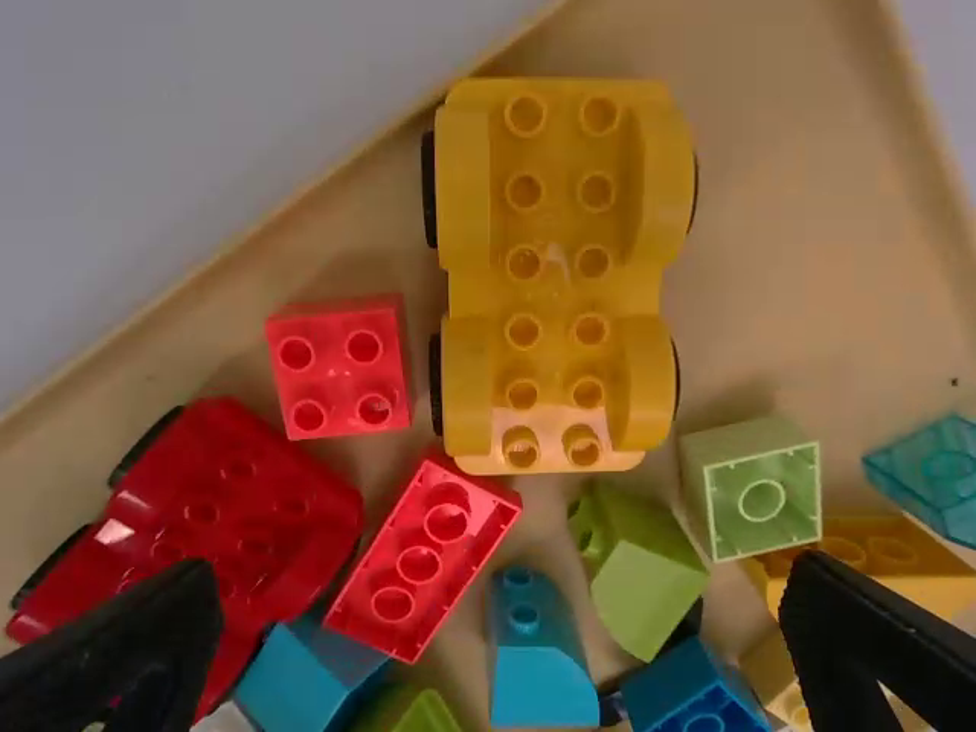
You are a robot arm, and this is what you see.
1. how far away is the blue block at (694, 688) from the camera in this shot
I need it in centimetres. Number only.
18.3
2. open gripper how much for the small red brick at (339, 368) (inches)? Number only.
1.3
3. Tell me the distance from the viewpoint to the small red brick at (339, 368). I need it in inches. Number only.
6.0
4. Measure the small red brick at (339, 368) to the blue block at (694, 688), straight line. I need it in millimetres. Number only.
145
